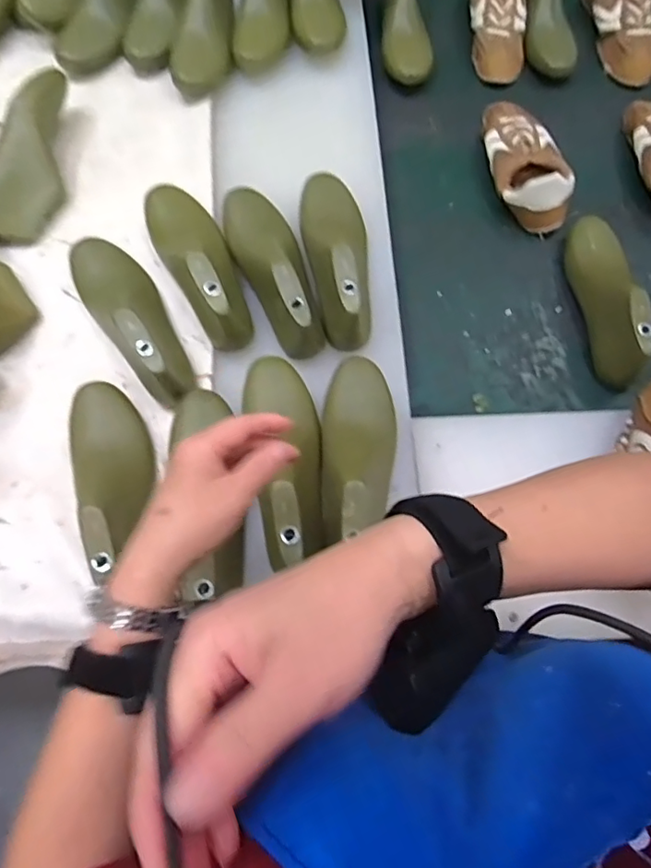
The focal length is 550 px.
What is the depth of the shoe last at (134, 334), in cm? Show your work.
Edges: (80, 240), (192, 390)
True size parallel to the image plane ≈ 21.3 cm
Size in the image = √((192 − 80)² + (390 − 240)²) = 187 px
Depth = focal length × true size ÷ size in the image = 550 × 21.3 ÷ 187 = 62.6 cm
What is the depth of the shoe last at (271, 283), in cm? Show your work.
Edges: (234, 189), (317, 354)
True size parallel to the image plane ≈ 22.0 cm
Size in the image = √((317 − 234)² + (354 − 189)²) = 185 px
Depth = focal length × true size ÷ size in the image = 550 × 22.0 ÷ 185 = 65.4 cm
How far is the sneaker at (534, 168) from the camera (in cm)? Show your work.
Edges: (488, 105), (560, 227)
True size parallel to the image plane ≈ 19.9 cm
Size in the image = √((560 − 488)² + (227 − 105)²) = 142 px
Depth = focal length × true size ÷ size in the image = 550 × 19.9 ÷ 142 = 77.1 cm
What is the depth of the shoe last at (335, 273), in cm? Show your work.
Edges: (318, 174), (360, 348)
True size parallel to the image plane ≈ 21.2 cm
Size in the image = √((360 − 318)² + (348 − 174)²) = 179 px
Depth = focal length × true size ÷ size in the image = 550 × 21.2 ÷ 179 = 65.1 cm
